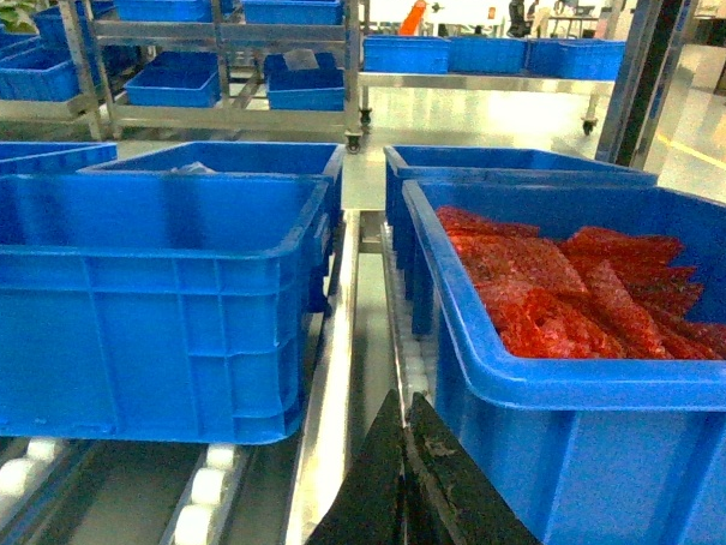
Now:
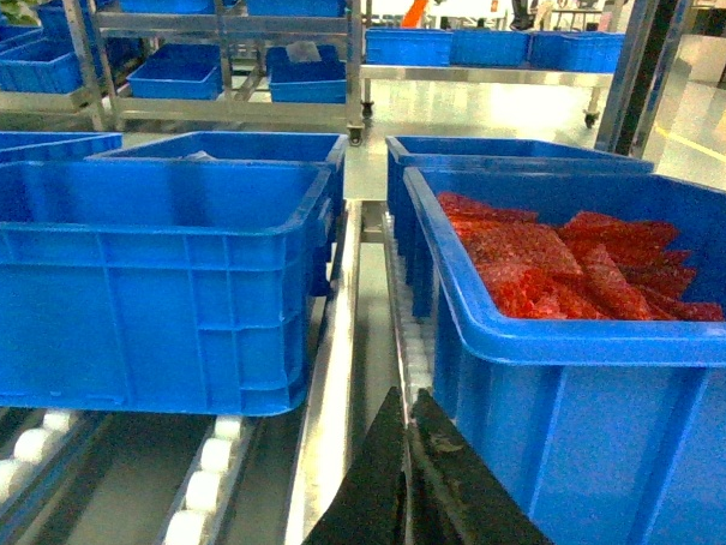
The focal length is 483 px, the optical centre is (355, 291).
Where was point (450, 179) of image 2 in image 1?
[450, 192]
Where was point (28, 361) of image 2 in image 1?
[11, 389]
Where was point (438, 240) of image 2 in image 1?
[439, 262]
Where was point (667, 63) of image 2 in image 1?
[669, 71]
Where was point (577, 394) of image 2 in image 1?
[589, 437]
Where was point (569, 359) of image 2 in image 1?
[580, 404]
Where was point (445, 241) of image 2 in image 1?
[447, 265]
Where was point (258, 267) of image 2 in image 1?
[251, 291]
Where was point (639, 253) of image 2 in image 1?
[644, 269]
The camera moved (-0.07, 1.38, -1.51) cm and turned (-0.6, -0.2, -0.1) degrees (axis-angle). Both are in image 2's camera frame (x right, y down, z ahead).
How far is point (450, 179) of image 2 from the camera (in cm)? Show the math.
Same point in image 1: (450, 192)
Lens distortion: small
With the camera's turn undone = (450, 192) rotated by (0.6, 0.2, 0.1) degrees = (452, 187)
Parallax in y = 187 - 179 = 8 px, too small to triangulate
Depth ≈ 65.8 cm
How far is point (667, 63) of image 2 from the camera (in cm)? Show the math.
Same point in image 1: (669, 71)
Lens distortion: small
With the camera's turn undone = (669, 71) rotated by (0.6, 0.2, 0.1) degrees = (673, 65)
Parallax in x = 673 - 667 = 6 px, too small to triangulate
Depth ≈ 80.8 cm
